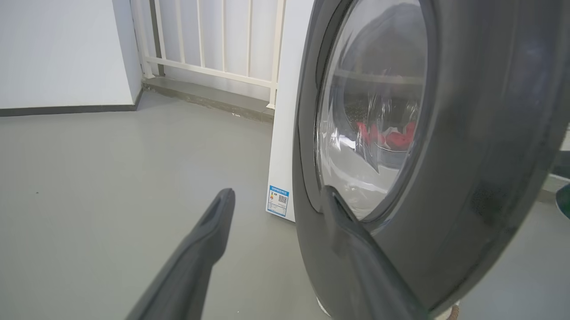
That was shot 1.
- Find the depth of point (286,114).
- approx. 51.7 cm
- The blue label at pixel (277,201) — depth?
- approx. 66.0 cm
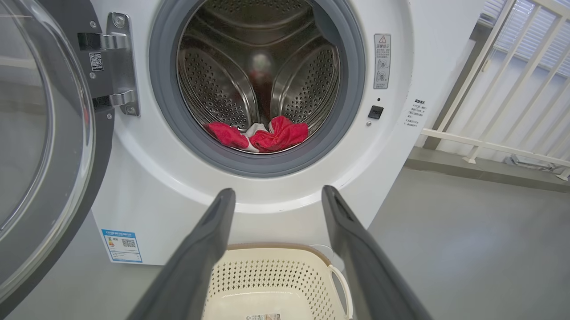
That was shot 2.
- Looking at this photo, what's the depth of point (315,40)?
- approx. 54.3 cm
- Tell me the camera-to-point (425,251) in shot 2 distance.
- approx. 72.0 cm
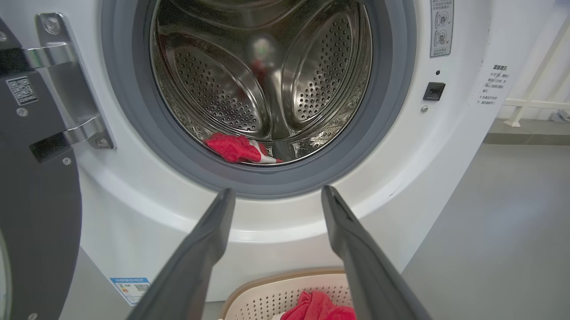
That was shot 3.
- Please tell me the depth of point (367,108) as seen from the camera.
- approx. 28.3 cm
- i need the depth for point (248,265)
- approx. 36.7 cm
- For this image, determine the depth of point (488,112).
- approx. 25.7 cm
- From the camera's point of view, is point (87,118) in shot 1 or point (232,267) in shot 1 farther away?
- point (87,118) in shot 1
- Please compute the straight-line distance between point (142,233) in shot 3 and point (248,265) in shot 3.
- approx. 17.2 cm
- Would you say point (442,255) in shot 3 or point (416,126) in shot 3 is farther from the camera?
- point (442,255) in shot 3
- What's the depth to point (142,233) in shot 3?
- approx. 30.0 cm
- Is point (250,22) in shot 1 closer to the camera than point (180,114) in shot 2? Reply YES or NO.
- NO
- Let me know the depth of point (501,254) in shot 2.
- approx. 77.4 cm
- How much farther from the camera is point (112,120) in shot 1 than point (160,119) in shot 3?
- 90.7 cm
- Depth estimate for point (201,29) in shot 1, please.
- approx. 121.8 cm
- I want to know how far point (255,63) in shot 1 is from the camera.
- approx. 121.6 cm
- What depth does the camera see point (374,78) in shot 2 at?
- approx. 34.0 cm
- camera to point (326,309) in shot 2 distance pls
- approx. 42.7 cm
